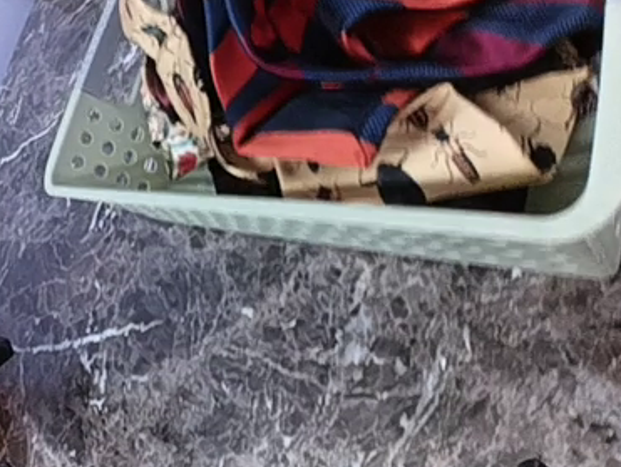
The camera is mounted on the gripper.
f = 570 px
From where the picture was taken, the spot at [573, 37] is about 17.7 cm away.
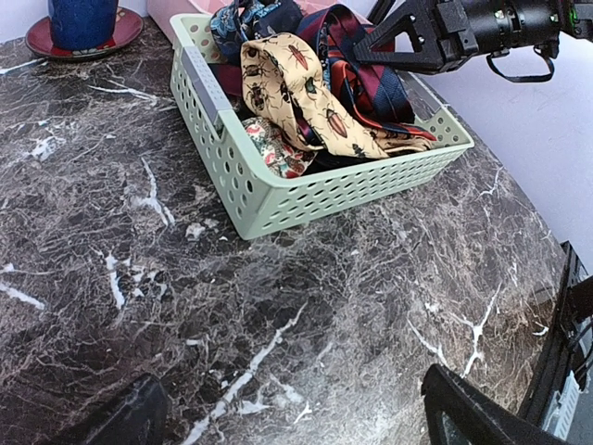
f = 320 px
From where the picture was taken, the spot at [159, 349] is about 17.6 cm away.
